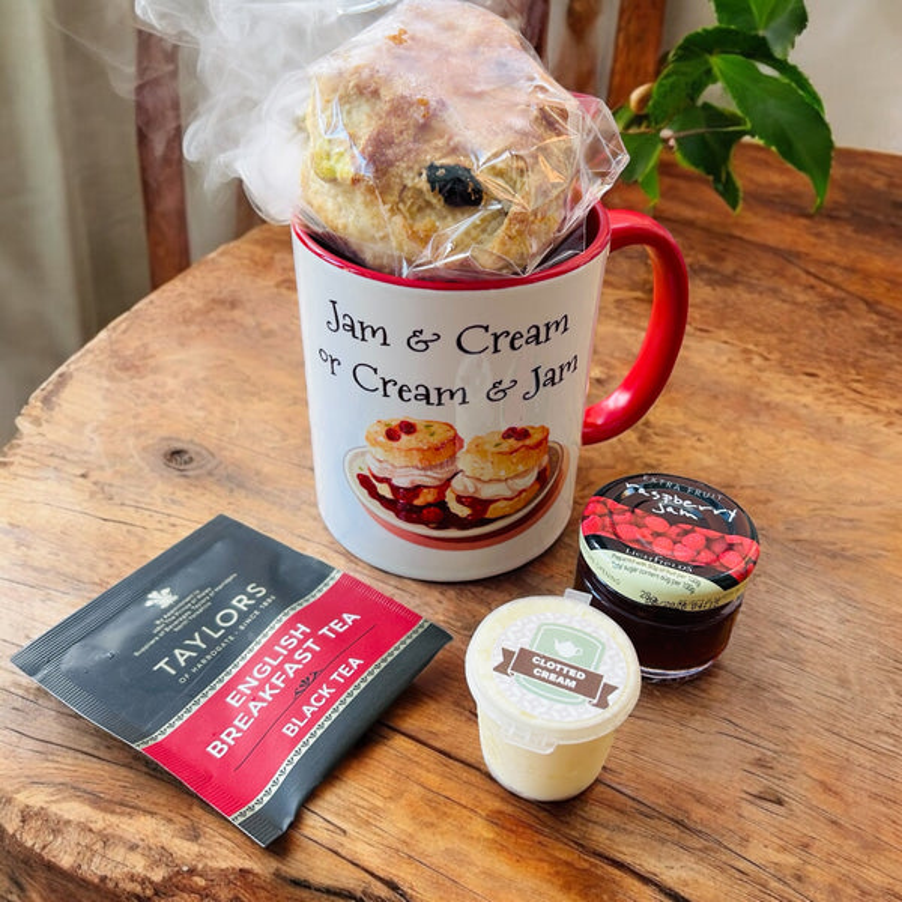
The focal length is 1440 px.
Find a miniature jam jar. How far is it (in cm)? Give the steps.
Position in the image: (668, 567)
Endpoints: (638, 475), (699, 672)
Size in pixels = √((699 - 638)² + (672 - 475)²) = 206 px
Actual size ≈ 5.3 cm
Depth = focal length × actual size / size in pixels = 1440 × 5.3 / 206 = 37.0 cm
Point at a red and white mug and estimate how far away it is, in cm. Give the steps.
Position in the image: (469, 400)
Endpoints: (319, 493), (683, 262)
Size in pixels = √((683 - 319)² + (493 - 262)²) = 431 px
Actual size ≈ 11.4 cm
Depth = focal length × actual size / size in pixels = 1440 × 11.4 / 431 = 38.1 cm
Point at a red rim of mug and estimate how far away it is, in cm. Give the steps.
Position in the image: (469, 284)
Endpoints: (310, 251), (608, 245)
Size in pixels = √((608 - 310)² + (251 - 245)²) = 298 px
Actual size ≈ 7.7 cm
Depth = focal length × actual size / size in pixels = 1440 × 7.7 / 298 = 37.2 cm
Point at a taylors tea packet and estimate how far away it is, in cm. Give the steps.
Position in the image: (238, 666)
Endpoints: (12, 660), (418, 672)
Size in pixels = √((418 - 12)² + (672 - 660)²) = 406 px
Actual size ≈ 10.5 cm
Depth = focal length × actual size / size in pixels = 1440 × 10.5 / 406 = 37.2 cm
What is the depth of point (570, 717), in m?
0.335
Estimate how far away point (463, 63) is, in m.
0.362
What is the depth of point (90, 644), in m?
0.375
